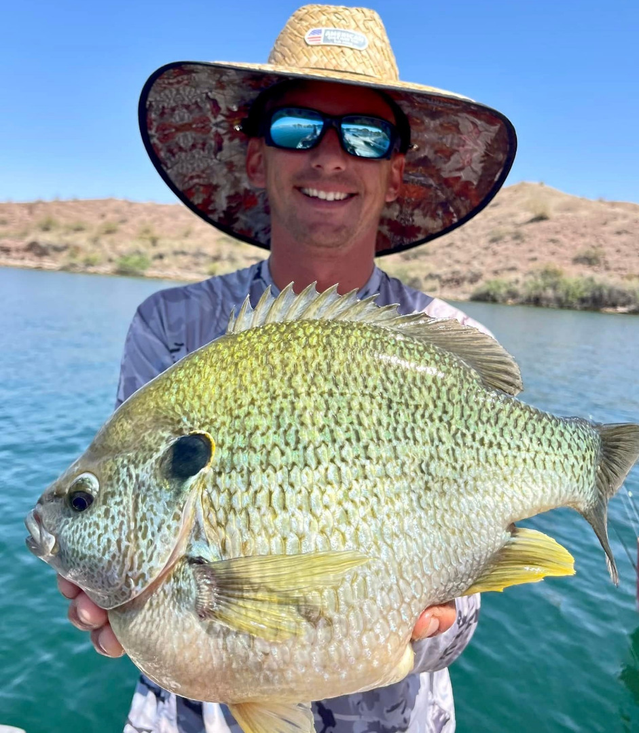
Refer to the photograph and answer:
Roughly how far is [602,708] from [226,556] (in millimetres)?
4256

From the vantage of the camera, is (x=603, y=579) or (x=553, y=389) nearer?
(x=603, y=579)

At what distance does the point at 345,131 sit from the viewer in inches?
94.7

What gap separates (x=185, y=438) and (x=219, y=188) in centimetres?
201

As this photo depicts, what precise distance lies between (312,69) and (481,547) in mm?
1937

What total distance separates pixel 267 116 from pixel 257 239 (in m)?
0.93

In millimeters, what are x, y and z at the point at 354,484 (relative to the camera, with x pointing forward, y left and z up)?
(1473, -88, -300)

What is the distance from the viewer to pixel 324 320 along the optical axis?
1728 mm

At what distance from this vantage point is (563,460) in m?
1.66

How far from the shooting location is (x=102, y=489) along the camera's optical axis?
157 cm

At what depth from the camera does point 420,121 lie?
2781mm

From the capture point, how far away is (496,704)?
4309 millimetres

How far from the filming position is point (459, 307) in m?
32.8

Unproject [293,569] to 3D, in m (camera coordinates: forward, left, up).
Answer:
(1.39, 0.06, -0.49)

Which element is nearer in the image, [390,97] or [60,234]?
[390,97]

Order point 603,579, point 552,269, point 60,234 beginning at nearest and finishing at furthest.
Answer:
point 603,579, point 552,269, point 60,234

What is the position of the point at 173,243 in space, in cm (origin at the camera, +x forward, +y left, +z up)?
(5303, 1338, 1124)

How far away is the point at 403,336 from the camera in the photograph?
1.75m

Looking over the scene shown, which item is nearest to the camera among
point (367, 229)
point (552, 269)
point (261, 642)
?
point (261, 642)

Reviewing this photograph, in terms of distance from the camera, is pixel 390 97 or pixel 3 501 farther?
pixel 3 501

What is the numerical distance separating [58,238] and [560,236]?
44490 millimetres

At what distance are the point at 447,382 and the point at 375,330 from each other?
0.86 ft

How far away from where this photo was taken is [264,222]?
3.26m
